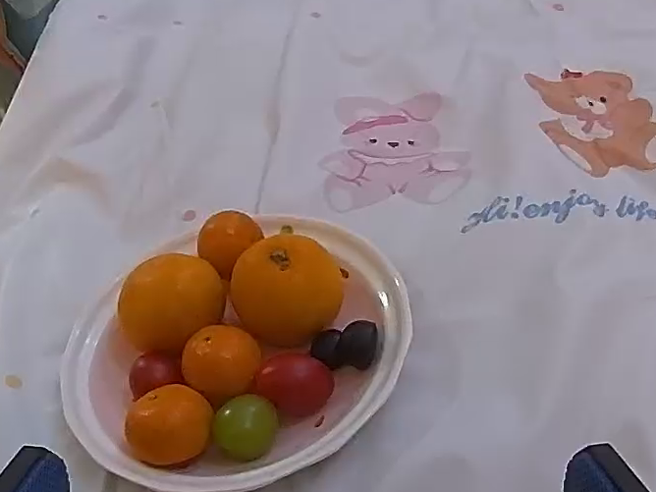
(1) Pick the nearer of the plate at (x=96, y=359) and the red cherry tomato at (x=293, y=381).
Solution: The red cherry tomato, it seems.
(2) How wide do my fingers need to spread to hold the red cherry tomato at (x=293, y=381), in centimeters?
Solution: About 3.6 cm across.
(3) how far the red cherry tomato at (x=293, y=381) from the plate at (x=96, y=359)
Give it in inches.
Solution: That's roughly 5.0 in.
